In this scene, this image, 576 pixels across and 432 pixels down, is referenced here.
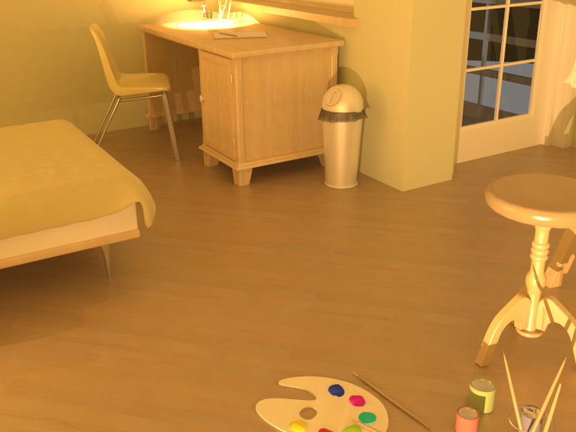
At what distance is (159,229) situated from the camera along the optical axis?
3194mm

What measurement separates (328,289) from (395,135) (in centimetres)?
122

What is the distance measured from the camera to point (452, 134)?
3.69 metres

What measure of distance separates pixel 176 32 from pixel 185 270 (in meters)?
1.90

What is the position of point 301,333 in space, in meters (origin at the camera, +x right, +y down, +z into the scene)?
(0.04, 0.40, 2.38)

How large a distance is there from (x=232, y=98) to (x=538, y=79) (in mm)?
1892

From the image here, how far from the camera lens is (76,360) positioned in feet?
7.31

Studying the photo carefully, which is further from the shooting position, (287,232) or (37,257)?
(287,232)

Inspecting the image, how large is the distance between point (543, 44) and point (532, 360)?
8.11ft

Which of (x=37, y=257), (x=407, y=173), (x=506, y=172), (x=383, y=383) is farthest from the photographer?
(x=506, y=172)

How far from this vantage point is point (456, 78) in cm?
357

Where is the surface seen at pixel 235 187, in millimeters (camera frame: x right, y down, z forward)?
(-281, -151, 3697)

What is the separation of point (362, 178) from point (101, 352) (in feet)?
6.46

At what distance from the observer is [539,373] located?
218 centimetres

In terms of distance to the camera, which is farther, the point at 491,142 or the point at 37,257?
the point at 491,142

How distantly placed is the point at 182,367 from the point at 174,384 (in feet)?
0.29

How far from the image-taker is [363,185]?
372cm

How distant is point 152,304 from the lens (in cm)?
256

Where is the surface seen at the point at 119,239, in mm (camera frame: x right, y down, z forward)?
(-650, 91, 2656)

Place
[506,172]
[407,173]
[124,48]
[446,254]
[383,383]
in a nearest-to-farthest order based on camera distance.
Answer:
[383,383] → [446,254] → [407,173] → [506,172] → [124,48]

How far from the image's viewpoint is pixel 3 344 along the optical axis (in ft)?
7.59

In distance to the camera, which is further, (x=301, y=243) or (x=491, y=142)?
(x=491, y=142)

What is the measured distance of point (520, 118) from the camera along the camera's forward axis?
13.8ft
